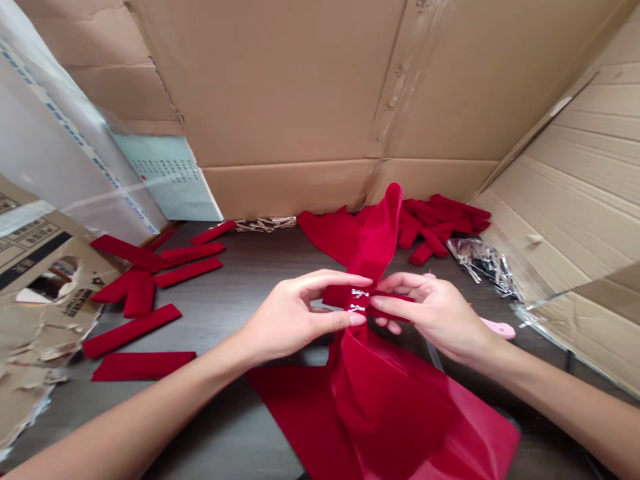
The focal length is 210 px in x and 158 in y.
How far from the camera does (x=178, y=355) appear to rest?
0.234m

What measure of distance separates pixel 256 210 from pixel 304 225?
0.123m

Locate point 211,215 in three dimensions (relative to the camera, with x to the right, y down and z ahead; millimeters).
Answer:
(-258, -76, 490)

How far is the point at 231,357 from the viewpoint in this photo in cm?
15.9

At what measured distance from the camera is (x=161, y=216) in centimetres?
48.8

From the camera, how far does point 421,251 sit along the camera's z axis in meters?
0.427

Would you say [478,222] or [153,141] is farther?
[478,222]

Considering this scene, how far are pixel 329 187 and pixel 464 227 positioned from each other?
0.306 m

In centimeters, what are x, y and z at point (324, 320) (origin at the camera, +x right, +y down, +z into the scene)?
(0.3, 9.3, 18.6)

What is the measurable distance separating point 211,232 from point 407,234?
421mm

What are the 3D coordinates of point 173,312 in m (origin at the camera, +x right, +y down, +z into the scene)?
(-0.202, 0.133, 0.278)

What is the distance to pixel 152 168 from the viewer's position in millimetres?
395

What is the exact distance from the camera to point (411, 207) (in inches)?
20.49

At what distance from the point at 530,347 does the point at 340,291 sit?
0.887 feet

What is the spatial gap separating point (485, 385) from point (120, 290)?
0.470 meters

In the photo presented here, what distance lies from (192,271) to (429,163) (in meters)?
0.548

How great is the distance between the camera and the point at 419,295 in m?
0.240

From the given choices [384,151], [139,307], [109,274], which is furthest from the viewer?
[384,151]

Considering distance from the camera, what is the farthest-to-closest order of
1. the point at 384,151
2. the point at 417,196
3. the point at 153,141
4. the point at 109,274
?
the point at 417,196 > the point at 384,151 > the point at 153,141 > the point at 109,274

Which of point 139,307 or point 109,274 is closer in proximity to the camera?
point 139,307

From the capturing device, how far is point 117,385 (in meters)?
0.202

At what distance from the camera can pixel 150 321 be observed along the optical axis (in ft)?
0.854

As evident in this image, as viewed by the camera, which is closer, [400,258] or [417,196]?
[400,258]
